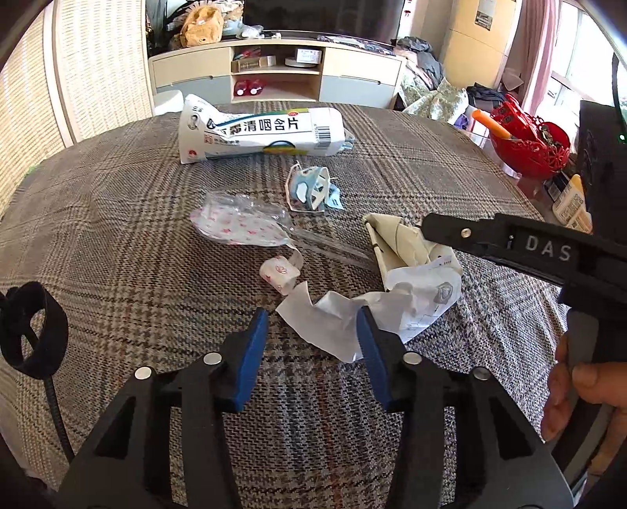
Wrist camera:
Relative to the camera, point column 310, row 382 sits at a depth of one hundred fourteen millimetres.
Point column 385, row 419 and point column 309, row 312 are seventy-four millimetres apart.
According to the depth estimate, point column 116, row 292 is one hundred twenty-six millimetres from the camera.
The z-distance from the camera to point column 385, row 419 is one hundred three millimetres.
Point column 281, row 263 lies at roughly one hundred forty-three millimetres from the camera.
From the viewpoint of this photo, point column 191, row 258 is one hundred fifty millimetres away.
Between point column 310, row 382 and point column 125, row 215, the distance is two hundred six millimetres.
